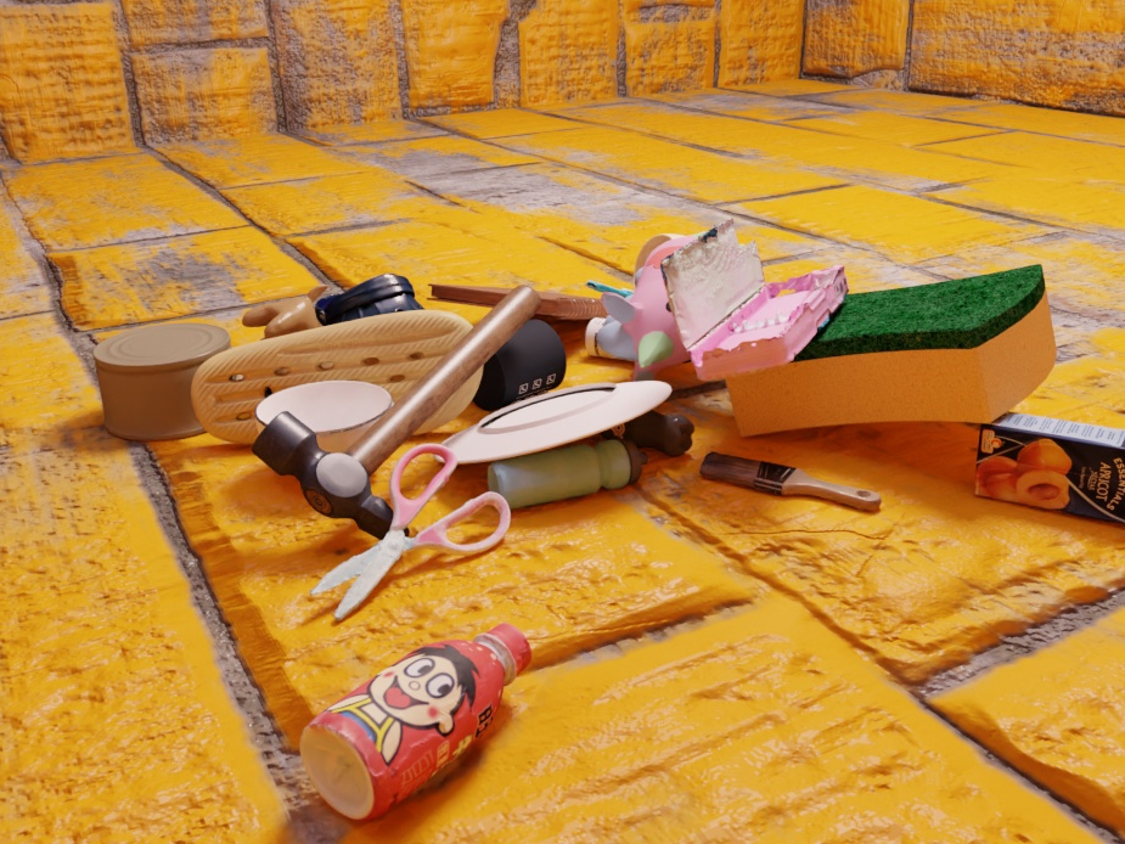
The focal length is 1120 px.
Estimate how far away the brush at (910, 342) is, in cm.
97.1
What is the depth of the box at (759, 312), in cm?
94.3
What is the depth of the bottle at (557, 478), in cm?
88.5
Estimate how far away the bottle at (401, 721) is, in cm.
60.1
